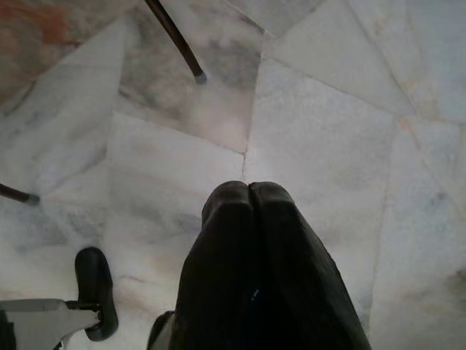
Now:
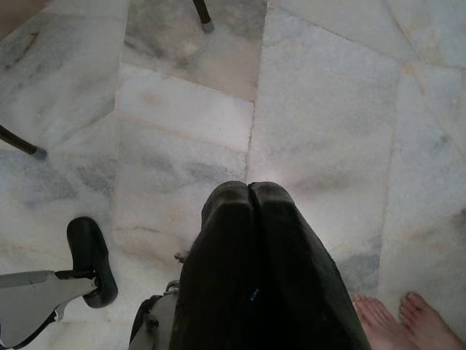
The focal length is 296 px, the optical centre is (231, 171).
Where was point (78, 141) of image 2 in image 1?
[70, 188]
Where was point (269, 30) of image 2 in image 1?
[262, 82]
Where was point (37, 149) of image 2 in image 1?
[29, 197]
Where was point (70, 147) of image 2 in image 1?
[62, 194]
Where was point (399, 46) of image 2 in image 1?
[395, 99]
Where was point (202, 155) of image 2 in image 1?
[191, 206]
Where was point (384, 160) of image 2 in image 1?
[376, 216]
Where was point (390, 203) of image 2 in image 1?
[381, 261]
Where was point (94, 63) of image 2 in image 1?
[88, 111]
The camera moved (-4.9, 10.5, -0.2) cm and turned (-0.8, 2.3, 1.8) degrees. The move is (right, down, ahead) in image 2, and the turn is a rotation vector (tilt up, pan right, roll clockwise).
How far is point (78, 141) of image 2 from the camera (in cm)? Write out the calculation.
Match in image 1: (70, 188)
Lens distortion: small
Without the rotation = (70, 188) rotated by (0.8, -2.3, -1.8) degrees = (55, 190)
Shift in y = 190 − 141 = 49 px
Pixels from centre = 190 − 171 = 19 px
Depth = (focal length × move down − pixels from centre × move ahead) / shift = (296 × 10.5 − 19 × (-0.2)) / 49 = (3108 − (-3.8)) / 49 = 3111.8 / 49 = 63.5 cm
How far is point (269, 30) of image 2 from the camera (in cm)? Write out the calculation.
Match in image 1: (262, 82)
Lens distortion: small
Without the rotation = (262, 82) rotated by (0.8, -2.3, -1.8) degrees = (247, 77)
Shift in y = 77 − 30 = 47 px
Pixels from centre = 77 − 171 = -94 px
Depth = (focal length × move down − pixels from centre × move ahead) / shift = (296 × 10.5 − (-94) × (-0.2)) / 47 = (3108 − 18.8) / 47 = 3089.2 / 47 = 65.7 cm
